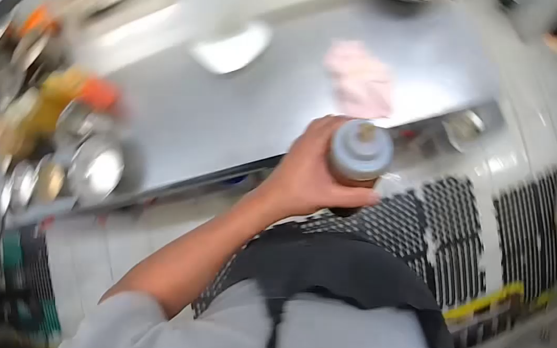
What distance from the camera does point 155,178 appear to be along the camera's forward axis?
0.770 metres

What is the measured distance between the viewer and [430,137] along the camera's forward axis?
1.218 m

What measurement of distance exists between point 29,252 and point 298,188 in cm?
212.8

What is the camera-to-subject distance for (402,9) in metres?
0.673

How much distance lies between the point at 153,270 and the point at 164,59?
0.594m

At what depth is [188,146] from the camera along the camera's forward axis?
2.532 feet

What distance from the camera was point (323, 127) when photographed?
38.8 cm

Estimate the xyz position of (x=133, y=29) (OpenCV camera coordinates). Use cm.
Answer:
(-38.9, -41.4, 77.0)

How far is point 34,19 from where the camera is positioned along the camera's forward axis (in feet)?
2.364

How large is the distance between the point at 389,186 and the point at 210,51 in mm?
1060

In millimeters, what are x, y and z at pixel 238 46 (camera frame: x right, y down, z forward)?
(-81, -286, 677)

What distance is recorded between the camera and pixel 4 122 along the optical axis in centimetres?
60.5

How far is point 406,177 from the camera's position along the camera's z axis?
4.724 feet

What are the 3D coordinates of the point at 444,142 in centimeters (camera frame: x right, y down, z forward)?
(74.3, -13.0, 128.0)

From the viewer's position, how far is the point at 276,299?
0.250 m
